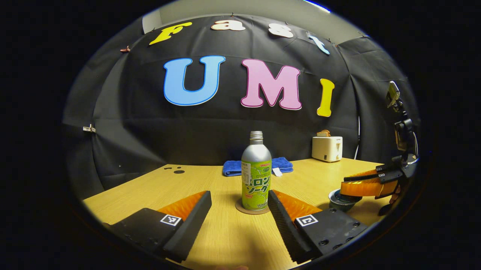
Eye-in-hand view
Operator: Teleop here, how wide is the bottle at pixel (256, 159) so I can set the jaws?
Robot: 5.9 centimeters
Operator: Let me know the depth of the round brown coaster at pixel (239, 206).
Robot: 25.1 centimeters
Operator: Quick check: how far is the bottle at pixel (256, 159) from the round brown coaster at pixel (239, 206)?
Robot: 15.4 centimeters
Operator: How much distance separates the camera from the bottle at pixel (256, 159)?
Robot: 21.9 centimeters
